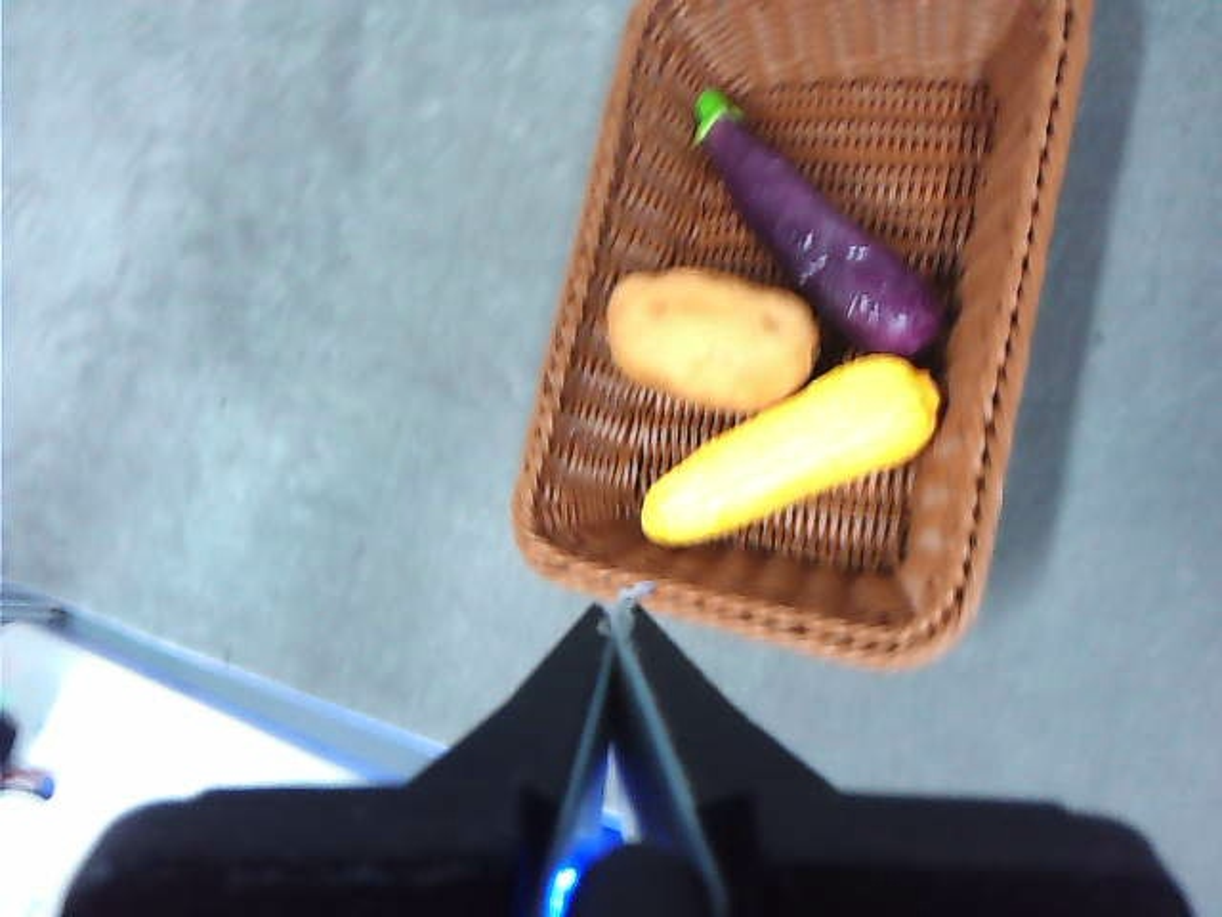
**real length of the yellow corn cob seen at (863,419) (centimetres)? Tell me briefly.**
Around 12.9 cm, longest side.

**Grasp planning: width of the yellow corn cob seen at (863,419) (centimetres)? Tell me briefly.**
Best guess: 3.9 cm.

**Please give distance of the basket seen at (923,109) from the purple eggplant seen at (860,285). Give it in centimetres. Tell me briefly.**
Roughly 11.2 cm.

